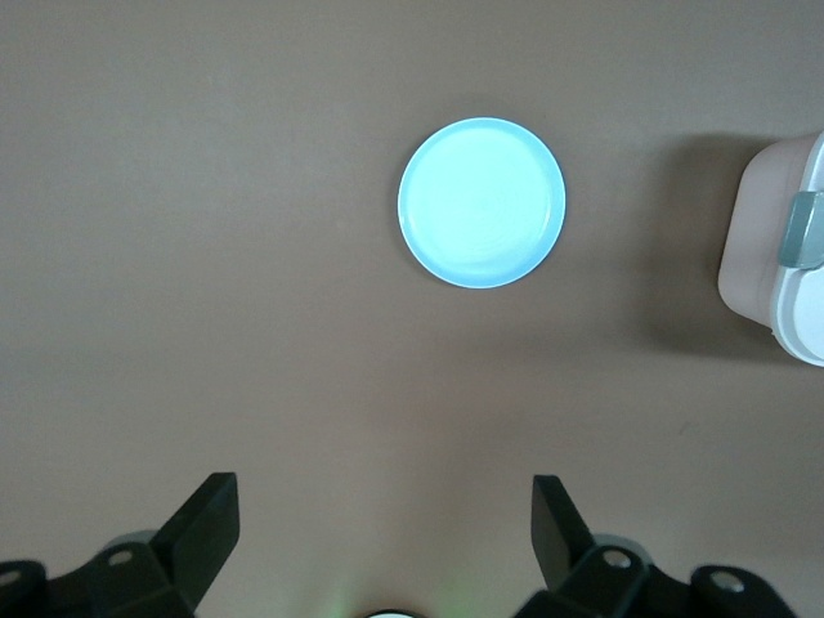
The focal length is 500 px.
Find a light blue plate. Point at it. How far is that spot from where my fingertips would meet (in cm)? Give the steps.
Where the fingertips would meet: at (384, 503), depth ≈ 16.4 cm
Light blue plate: at (482, 198), depth ≈ 56.7 cm
Ahead = object depth - fingertip depth = 56.7 - 16.4 = 40.3 cm
Right of the fingertips ≈ 8.5 cm
Down from the fingertips ≈ -19.4 cm
Straight-line distance = √(ahead² + right² + down²) = √(40.3² + 8.5² + (-19.4)²) = 45.5 cm
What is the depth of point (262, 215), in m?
0.574
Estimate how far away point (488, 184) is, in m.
0.564
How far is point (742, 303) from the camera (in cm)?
53.7
